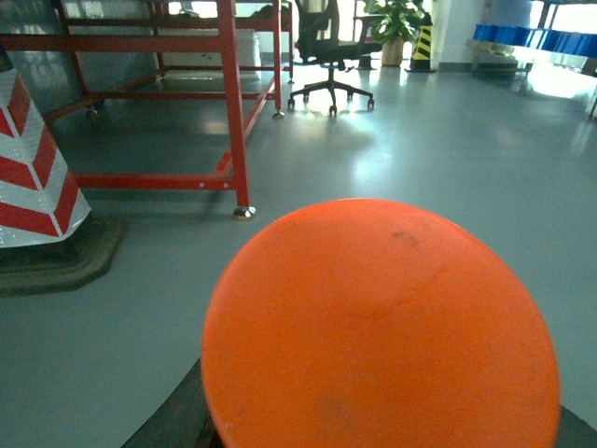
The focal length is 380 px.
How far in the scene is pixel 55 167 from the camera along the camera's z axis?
1023mm

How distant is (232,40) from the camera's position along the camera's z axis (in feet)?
3.414

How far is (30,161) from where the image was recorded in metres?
0.927

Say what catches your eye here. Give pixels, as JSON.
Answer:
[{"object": "orange disc", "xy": [383, 327]}]

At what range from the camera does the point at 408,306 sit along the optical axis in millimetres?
64

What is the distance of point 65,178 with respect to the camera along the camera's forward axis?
106.5cm

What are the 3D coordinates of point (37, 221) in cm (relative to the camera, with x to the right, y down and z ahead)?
(-70.7, -2.3, 98.1)

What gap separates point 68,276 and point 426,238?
1159 mm

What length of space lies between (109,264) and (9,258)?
245 mm

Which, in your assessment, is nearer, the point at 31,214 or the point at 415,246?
the point at 415,246

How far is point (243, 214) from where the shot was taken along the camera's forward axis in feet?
4.355

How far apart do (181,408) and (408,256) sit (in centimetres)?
5.0

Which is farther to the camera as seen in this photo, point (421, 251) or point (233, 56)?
point (233, 56)

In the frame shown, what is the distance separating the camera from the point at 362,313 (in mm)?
64

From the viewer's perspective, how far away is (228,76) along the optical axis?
109.0cm

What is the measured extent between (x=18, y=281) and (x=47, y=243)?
12.0cm

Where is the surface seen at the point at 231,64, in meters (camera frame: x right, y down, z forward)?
(-0.212, -0.476, 1.070)
